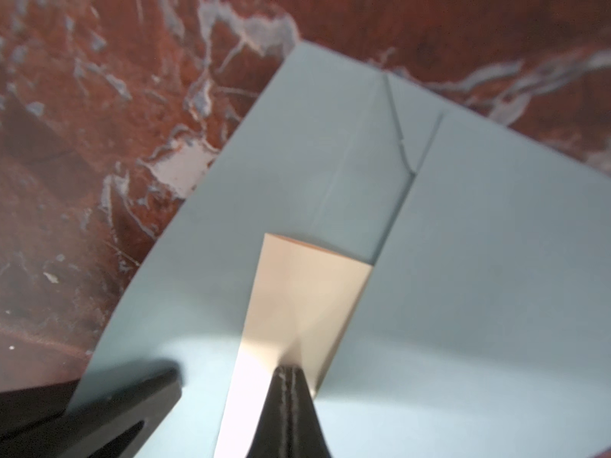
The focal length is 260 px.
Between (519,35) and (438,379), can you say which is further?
(438,379)

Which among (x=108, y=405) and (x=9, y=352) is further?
(x=9, y=352)

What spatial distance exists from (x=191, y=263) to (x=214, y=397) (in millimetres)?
59

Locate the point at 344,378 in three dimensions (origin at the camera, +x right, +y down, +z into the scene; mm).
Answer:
(13, 48, 90)

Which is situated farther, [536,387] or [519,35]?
[536,387]

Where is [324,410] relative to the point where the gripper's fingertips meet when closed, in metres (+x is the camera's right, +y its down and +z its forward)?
(0.013, 0.011, 0.001)

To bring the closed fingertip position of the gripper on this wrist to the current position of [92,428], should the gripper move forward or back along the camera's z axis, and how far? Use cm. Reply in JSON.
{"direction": "back", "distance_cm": 2.5}

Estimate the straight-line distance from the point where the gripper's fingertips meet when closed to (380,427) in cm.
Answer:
3.7

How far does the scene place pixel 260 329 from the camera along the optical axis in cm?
8.7

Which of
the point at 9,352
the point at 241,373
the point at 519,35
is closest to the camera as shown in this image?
the point at 519,35

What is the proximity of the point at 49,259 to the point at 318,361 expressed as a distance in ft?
0.349

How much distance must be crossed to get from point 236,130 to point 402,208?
0.151 ft

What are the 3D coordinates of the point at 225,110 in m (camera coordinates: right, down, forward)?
(-0.020, -0.028, 0.063)

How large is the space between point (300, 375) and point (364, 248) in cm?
4.7

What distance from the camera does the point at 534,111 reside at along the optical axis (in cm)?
5.6

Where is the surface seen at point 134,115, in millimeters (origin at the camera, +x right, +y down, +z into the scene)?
(-46, -29, 66)

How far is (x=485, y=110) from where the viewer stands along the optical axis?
57 millimetres

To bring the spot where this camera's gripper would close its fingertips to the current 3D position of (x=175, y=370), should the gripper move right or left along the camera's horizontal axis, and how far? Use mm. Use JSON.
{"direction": "left", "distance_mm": 44}

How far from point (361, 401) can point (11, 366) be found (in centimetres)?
17.9

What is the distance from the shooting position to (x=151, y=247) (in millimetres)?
82

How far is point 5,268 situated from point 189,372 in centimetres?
8.6

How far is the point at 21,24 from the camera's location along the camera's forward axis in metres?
0.061

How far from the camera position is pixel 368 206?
2.68 inches

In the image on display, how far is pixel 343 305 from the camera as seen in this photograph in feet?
0.263

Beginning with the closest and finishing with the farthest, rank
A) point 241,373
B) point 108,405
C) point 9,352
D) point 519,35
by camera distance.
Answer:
point 519,35 < point 108,405 < point 241,373 < point 9,352

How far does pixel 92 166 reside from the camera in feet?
0.241

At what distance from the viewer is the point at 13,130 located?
0.072 meters
